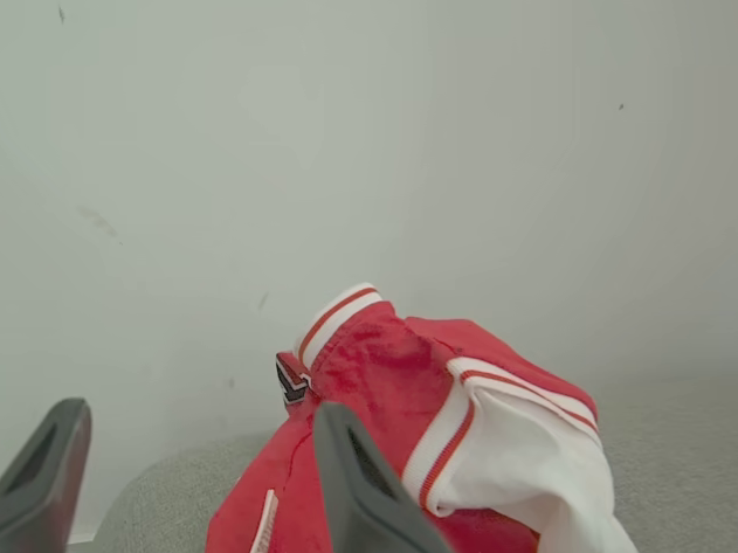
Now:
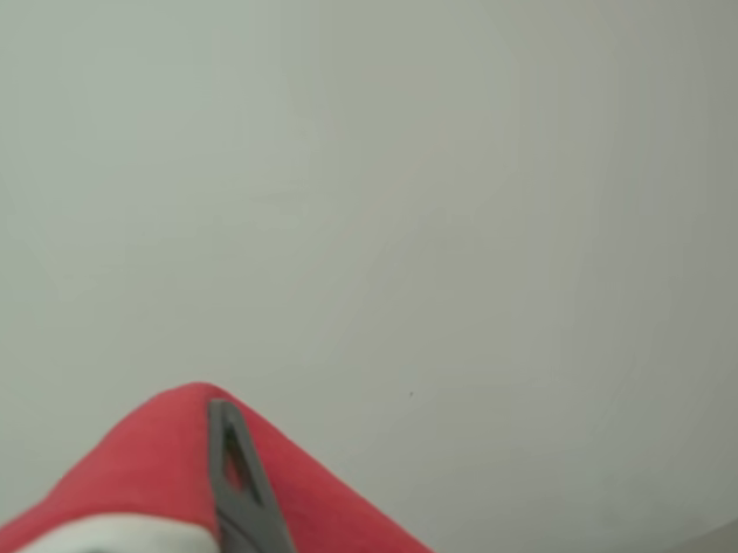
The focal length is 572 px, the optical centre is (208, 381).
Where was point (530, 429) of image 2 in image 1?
[713, 191]
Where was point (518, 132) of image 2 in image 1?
out of view
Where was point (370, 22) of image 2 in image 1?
out of view
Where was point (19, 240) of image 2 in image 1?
out of view
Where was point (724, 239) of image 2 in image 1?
out of view
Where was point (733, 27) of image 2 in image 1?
out of view
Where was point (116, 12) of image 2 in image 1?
out of view
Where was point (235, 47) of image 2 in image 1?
out of view
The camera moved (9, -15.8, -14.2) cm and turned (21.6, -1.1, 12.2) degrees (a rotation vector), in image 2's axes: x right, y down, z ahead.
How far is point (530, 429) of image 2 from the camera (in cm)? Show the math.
In image 1: (713, 191)
Lens distortion: too large to triangulate
Depth by eye ≈ 80.8 cm
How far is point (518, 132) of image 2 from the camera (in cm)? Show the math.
In image 1: out of view, so can't triangulate
Depth by eye ≈ 78.6 cm
